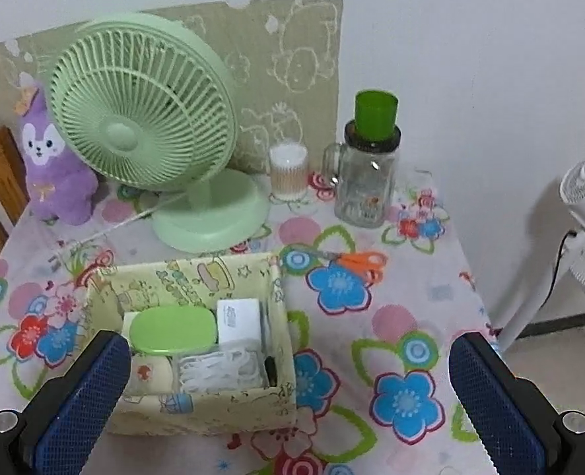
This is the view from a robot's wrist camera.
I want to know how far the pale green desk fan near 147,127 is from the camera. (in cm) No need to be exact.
35

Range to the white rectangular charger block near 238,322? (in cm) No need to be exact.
41

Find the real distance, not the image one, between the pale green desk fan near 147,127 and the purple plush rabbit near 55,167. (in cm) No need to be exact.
27

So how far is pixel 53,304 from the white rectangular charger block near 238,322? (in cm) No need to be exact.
27

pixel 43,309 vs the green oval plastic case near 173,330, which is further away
pixel 43,309

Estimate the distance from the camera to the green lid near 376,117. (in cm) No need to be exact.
45

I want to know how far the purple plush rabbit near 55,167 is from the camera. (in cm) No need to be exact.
52

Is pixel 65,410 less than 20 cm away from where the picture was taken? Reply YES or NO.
YES.

